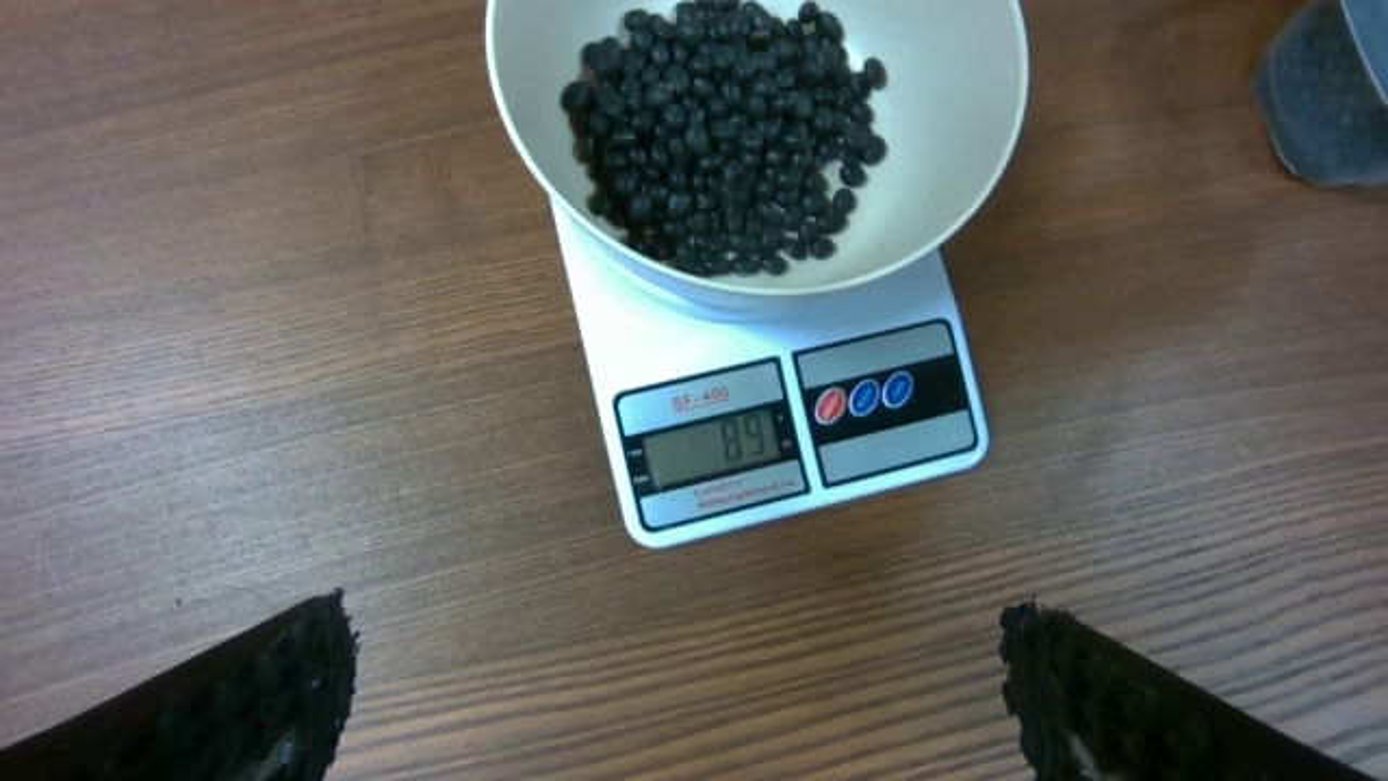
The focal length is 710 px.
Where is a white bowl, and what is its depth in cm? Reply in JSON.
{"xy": [946, 44], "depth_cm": 25.2}
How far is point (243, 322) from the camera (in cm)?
29.0
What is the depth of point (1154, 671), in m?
0.075
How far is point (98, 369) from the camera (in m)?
0.283
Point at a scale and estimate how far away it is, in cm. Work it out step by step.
Location: (803, 411)
Opposite edges: (593, 382), (952, 298)
Apparent size = sqrt((952 - 593)^2 + (382 - 298)^2) = 369 px
Physical size: about 15.0 cm
Depth = focal length * physical size / apparent size = 710 * 15.0 / 369 = 28.9 cm
